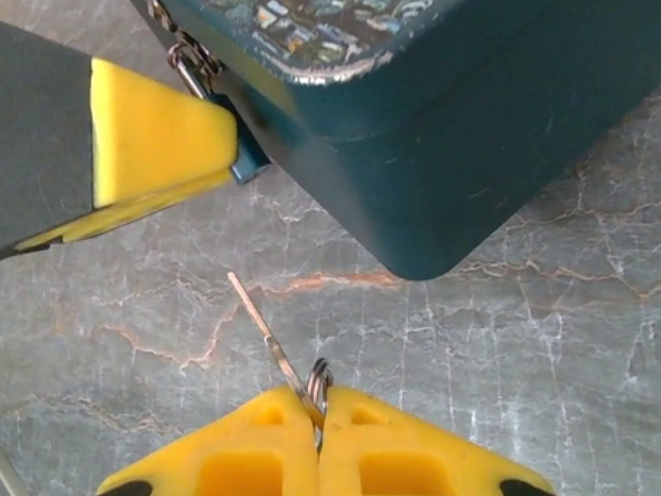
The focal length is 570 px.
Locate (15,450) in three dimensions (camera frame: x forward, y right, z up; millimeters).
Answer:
(351, -193, -124)

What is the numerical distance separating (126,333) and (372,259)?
0.158m

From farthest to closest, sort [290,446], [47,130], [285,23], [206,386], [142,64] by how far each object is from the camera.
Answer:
1. [142,64]
2. [206,386]
3. [47,130]
4. [285,23]
5. [290,446]

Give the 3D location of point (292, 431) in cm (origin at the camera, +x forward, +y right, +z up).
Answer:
(7.8, -0.5, -2.5)

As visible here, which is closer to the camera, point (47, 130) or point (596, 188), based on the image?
point (47, 130)

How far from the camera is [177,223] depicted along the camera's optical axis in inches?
11.78

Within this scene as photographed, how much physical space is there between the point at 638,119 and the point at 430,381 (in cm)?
10.6

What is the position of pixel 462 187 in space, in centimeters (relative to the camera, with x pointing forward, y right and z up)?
(12.6, 2.9, 1.4)

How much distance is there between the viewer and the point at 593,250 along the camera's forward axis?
0.561 feet

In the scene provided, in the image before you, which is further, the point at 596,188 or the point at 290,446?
the point at 596,188

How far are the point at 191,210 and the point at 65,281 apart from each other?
12.1cm

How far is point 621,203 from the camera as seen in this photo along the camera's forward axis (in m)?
0.169

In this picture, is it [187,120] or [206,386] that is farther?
[206,386]

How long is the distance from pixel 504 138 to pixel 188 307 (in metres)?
0.197

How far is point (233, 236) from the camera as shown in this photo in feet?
0.884

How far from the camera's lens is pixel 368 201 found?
0.396ft

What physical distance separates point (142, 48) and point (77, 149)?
266 millimetres

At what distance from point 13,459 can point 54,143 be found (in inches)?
11.71

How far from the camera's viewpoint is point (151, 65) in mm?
350

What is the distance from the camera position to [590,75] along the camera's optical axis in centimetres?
12.8

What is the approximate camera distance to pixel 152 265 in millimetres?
304

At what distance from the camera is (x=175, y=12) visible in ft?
0.424

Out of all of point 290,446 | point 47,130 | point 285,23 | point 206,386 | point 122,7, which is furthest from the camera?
point 122,7
